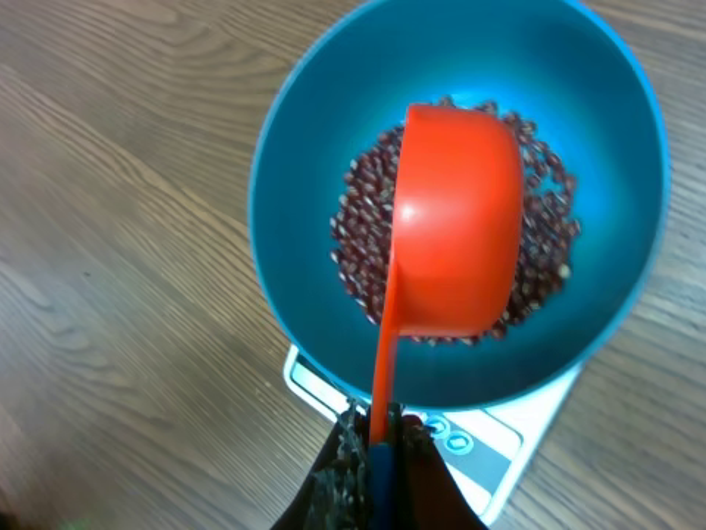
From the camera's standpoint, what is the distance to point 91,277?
0.44 meters

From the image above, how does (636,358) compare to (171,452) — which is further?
(171,452)

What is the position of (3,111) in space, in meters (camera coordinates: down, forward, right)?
(-0.161, 0.527, -0.364)

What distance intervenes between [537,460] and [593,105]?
182 mm

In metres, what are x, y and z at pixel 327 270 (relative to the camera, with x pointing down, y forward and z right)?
(0.003, 0.245, -0.012)

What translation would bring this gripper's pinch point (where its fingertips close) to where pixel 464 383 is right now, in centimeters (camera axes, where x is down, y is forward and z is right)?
(1.4, 9.7, 3.8)

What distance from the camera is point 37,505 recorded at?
458mm

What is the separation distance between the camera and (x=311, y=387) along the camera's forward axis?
11.90 inches

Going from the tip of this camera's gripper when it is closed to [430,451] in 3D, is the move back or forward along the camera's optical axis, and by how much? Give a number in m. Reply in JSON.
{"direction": "back", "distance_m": 0.021}

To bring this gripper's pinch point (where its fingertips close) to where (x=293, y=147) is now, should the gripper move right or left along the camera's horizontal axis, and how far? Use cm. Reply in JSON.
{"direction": "left", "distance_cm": 3.6}

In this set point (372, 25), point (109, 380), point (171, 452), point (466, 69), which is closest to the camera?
point (372, 25)

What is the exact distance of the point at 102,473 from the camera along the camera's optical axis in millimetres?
419

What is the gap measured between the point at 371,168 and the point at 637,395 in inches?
6.98

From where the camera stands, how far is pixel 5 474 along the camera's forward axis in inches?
19.12

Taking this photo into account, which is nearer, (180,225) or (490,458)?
(490,458)

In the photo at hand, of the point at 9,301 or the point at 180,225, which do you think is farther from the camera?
the point at 9,301

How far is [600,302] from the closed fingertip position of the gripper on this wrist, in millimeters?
117

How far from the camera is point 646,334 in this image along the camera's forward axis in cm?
22.7

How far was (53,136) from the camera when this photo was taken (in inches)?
18.91

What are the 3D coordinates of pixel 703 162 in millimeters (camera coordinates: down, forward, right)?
(-50, 219, 172)

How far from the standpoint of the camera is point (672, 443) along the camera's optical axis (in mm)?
219

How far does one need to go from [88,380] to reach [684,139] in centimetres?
47.5

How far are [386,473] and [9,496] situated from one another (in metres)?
0.56

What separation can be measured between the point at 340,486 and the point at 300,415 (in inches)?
10.70

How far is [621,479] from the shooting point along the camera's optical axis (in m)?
0.23

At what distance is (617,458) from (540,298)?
9.7cm

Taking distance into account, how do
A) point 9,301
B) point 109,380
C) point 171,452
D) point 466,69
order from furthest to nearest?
point 9,301 > point 109,380 > point 171,452 > point 466,69
